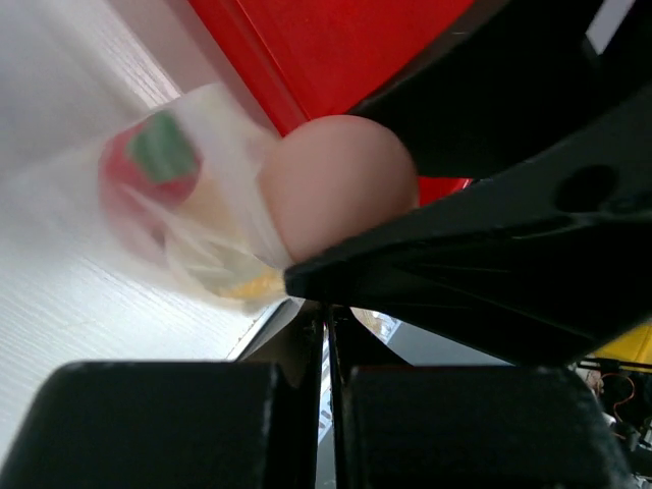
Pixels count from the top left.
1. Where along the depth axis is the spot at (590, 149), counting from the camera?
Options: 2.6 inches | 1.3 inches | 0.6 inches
2.6 inches
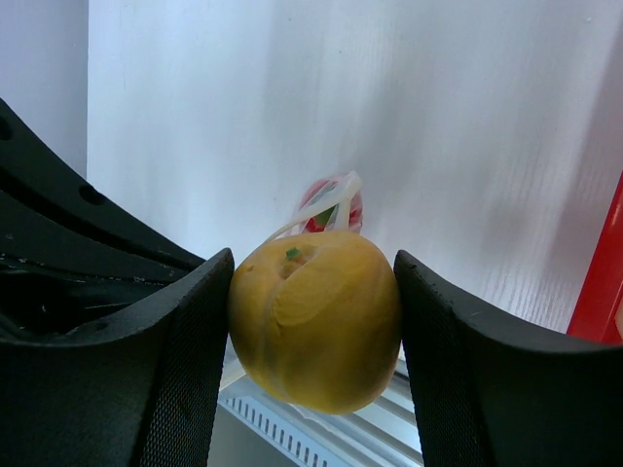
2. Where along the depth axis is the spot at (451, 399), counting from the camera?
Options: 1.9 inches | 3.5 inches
3.5 inches
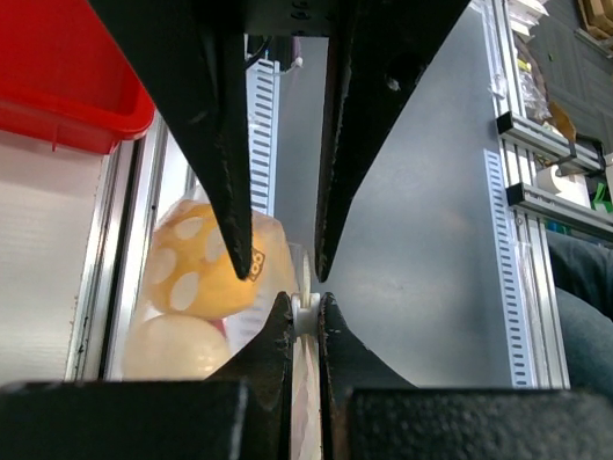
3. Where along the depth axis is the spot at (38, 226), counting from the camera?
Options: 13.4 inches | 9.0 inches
13.4 inches
